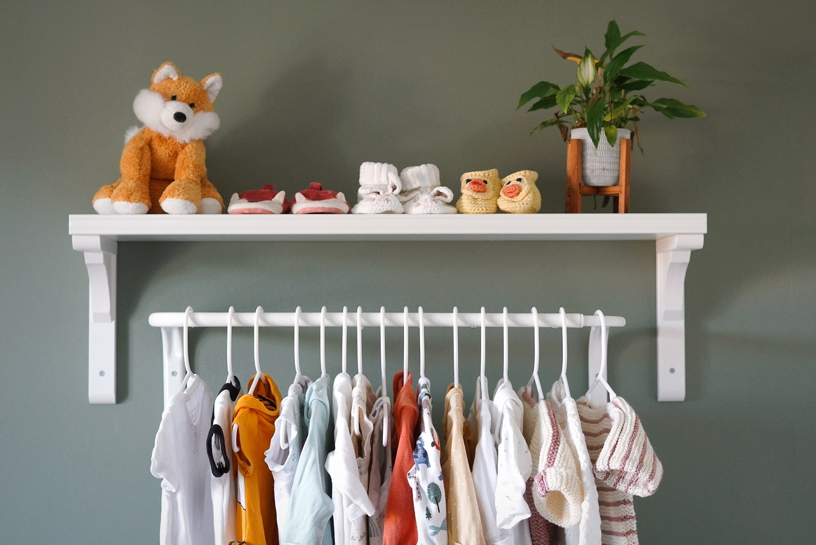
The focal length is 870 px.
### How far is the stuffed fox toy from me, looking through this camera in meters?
1.55 metres

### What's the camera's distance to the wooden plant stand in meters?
1.52 metres

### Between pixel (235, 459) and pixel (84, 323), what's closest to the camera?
Pixel (235, 459)

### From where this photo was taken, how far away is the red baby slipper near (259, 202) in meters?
1.50 metres

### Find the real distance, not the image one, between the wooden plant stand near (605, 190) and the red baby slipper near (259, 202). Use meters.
0.60 metres

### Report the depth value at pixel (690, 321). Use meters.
1.66 metres

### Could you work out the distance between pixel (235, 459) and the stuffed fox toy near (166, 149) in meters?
0.56 metres

